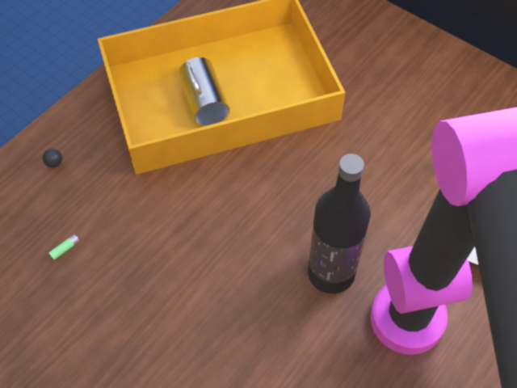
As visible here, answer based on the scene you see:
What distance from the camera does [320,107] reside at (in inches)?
49.25

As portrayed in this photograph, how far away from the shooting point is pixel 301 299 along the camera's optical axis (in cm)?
111.4

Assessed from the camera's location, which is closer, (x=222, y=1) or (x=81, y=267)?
(x=81, y=267)

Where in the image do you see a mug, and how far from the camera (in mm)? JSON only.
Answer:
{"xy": [203, 91], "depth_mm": 1249}

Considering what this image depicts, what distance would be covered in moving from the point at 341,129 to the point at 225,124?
0.220 meters

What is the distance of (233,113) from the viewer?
130.6cm

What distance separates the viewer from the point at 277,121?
124.4 centimetres

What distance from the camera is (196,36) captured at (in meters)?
1.374

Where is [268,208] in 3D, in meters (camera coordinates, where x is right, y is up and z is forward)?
(0.017, -0.025, 1.201)

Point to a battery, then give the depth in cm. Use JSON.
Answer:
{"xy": [64, 246], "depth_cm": 114.9}

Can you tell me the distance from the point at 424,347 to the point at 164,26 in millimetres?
731

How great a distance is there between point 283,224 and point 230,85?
31.1 cm

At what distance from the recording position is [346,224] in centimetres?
95.0

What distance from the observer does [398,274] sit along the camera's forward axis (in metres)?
0.930

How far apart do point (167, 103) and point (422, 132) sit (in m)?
0.465

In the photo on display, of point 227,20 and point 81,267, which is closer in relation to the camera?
point 81,267

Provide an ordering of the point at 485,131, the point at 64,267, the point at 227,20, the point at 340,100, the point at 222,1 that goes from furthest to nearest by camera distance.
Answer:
the point at 222,1, the point at 227,20, the point at 340,100, the point at 64,267, the point at 485,131

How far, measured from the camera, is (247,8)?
1.356 meters

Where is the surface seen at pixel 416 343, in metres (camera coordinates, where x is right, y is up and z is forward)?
(0.228, -0.215, 1.039)
